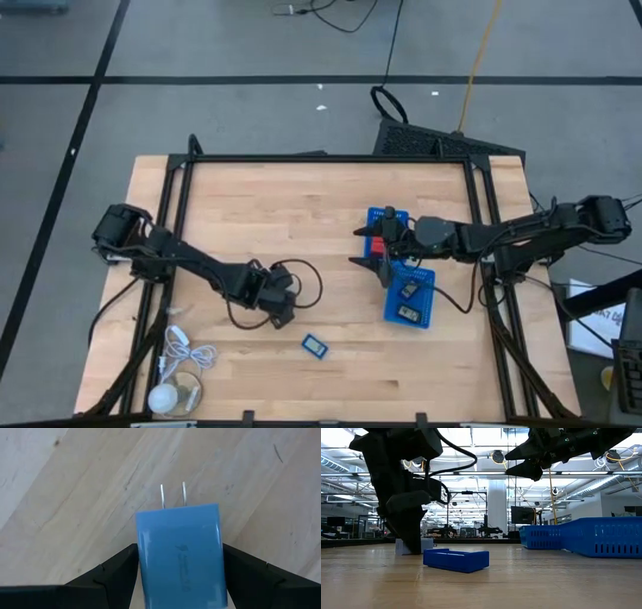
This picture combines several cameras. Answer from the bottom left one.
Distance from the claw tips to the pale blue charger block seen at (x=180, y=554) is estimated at 1.0 inches.
